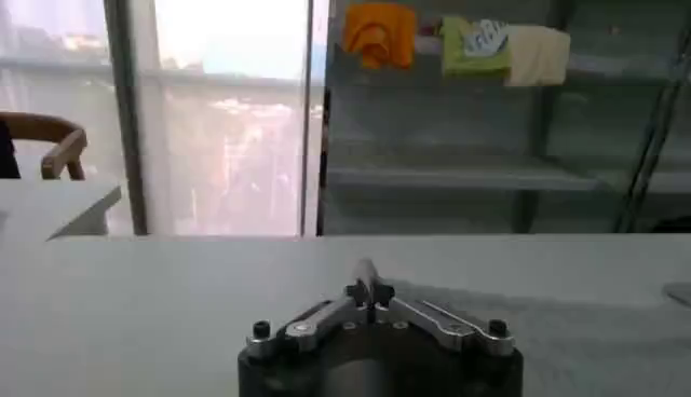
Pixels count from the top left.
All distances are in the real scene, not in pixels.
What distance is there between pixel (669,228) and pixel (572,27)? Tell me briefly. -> About 3.1 ft.
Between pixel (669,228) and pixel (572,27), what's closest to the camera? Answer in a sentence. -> I'd say pixel (572,27).
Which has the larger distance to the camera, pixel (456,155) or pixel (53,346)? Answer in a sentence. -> My answer is pixel (456,155).
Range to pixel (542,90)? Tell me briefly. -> Close to 4.6 ft.
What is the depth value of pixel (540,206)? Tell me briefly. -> Close to 4.9 ft.
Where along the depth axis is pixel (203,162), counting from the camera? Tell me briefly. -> 5.0 ft.
